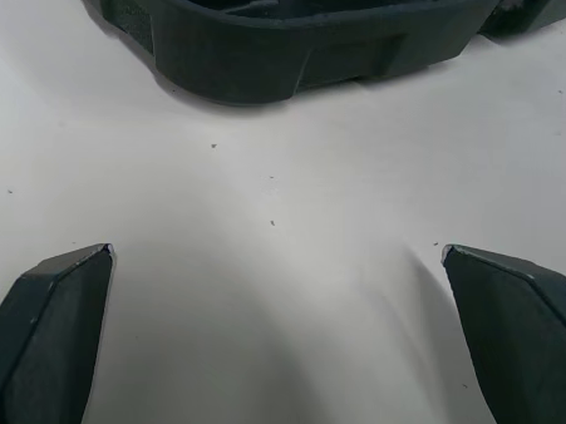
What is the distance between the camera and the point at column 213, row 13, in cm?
12.4 cm

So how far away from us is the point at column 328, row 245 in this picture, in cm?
13.1 cm

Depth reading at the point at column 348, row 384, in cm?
10.8 cm

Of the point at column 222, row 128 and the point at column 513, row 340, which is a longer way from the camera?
the point at column 222, row 128

